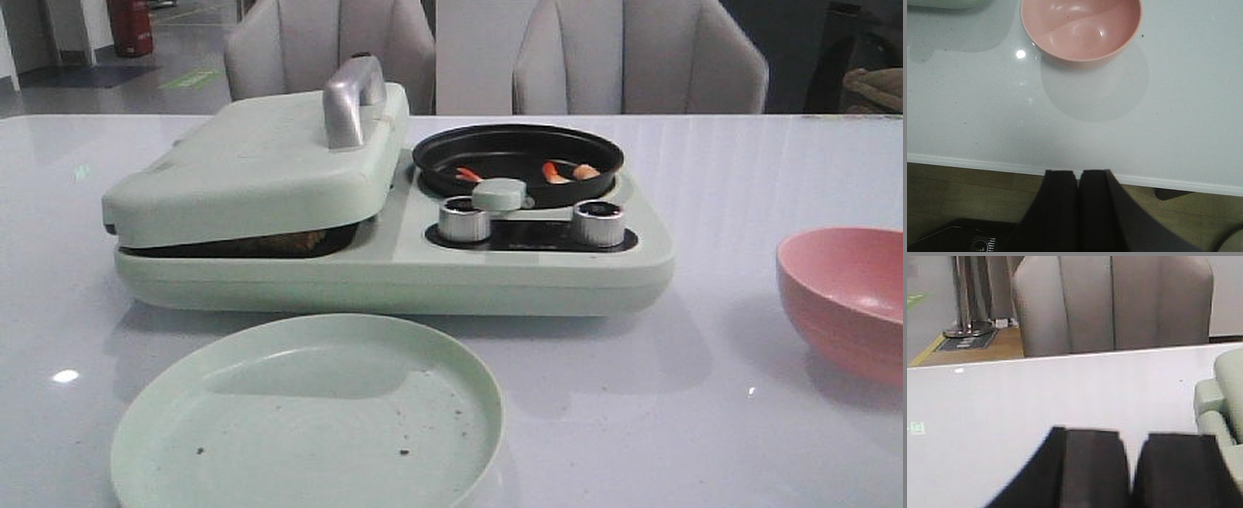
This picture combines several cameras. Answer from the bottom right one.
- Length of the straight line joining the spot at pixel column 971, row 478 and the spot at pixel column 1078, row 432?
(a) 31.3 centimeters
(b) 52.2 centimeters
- b
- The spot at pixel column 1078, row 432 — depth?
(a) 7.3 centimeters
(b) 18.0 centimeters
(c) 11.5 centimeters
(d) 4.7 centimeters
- c
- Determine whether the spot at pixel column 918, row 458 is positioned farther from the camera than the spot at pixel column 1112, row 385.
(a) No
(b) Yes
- a
